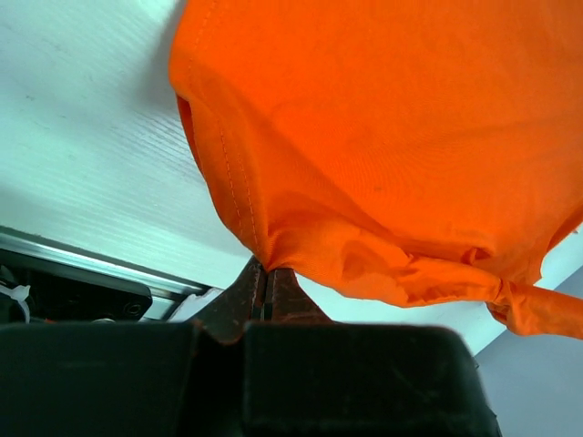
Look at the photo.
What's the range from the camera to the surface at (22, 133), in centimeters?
~16 cm
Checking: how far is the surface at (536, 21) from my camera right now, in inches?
~10 in
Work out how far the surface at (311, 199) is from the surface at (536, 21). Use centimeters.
~20 cm
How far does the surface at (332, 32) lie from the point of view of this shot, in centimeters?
~19 cm
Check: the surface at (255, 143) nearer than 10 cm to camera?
no
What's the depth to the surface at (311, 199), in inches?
~10 in
